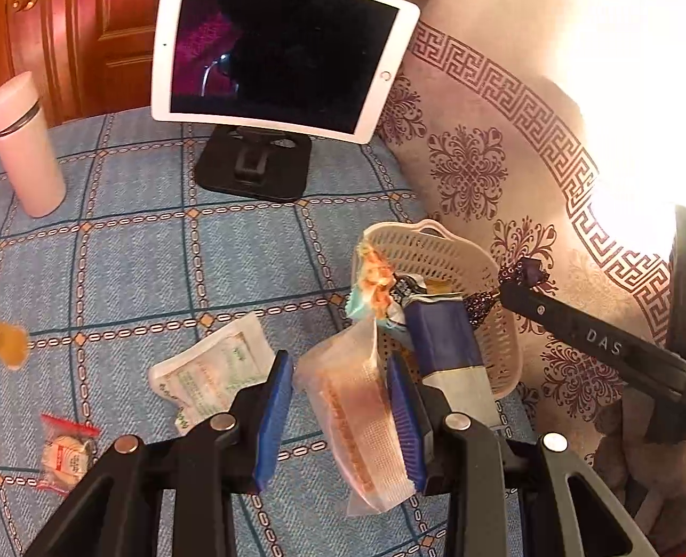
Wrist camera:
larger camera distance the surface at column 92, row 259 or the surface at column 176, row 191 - the surface at column 176, row 191
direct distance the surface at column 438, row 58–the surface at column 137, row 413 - 0.483 m
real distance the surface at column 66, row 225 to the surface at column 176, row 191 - 0.138 m
